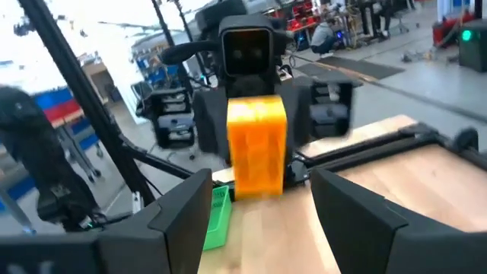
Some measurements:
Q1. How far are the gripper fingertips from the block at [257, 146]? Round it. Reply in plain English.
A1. Distance is 0.02 metres.

